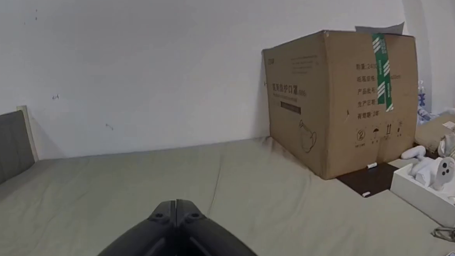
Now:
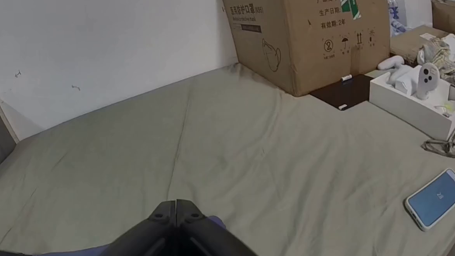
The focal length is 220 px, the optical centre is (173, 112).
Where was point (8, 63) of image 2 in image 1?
[49, 83]
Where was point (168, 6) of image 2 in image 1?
[215, 70]
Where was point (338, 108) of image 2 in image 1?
[362, 194]
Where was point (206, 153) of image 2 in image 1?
[237, 222]
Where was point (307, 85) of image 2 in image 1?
[336, 169]
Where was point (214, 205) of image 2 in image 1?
out of view
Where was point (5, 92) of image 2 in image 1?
[38, 110]
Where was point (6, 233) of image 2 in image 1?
[14, 250]
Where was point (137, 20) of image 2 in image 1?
[183, 78]
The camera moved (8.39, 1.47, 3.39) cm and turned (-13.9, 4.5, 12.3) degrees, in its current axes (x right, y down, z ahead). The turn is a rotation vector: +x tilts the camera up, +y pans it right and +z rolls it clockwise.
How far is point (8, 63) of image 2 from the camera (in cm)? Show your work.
Same point in image 1: (49, 83)
Lens distortion: too large to triangulate
Depth: about 108.0 cm
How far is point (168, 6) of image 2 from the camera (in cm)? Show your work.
Same point in image 1: (215, 70)
Lens distortion: too large to triangulate
Depth: about 106.7 cm
